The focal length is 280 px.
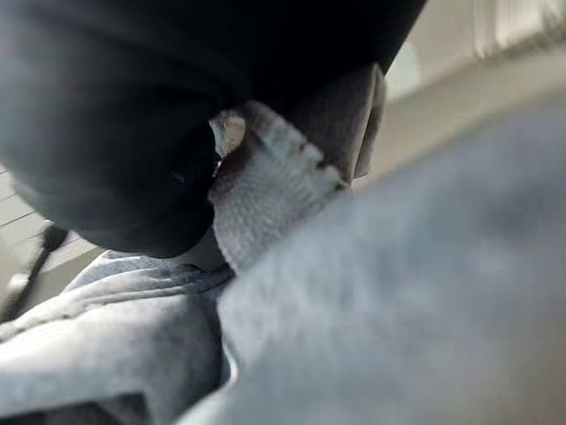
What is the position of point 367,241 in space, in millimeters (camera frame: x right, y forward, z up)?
(32, 91, -5)

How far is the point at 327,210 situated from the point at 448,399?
0.206 ft

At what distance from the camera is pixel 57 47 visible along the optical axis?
0.223 ft

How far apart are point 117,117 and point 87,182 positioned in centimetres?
4.8

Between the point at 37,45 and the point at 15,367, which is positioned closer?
the point at 37,45

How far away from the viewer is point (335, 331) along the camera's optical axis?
8.7 centimetres

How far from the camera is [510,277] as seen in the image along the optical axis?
7.4 cm

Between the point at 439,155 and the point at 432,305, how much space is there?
4.2 cm

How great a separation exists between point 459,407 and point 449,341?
0.015m

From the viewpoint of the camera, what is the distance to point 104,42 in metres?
0.067

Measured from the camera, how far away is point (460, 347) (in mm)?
74

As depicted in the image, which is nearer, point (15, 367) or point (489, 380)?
point (489, 380)

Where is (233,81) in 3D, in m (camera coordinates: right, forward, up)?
(-0.010, 0.074, 0.038)

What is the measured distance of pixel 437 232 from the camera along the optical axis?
0.277 ft

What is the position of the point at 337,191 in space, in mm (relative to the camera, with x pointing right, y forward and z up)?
(24, 100, 12)

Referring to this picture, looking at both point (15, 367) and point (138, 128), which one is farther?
point (15, 367)

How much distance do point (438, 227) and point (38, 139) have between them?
126 mm

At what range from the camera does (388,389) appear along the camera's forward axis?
0.245 ft

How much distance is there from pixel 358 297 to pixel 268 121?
0.220 feet

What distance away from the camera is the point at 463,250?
81mm

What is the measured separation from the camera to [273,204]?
11.3 cm
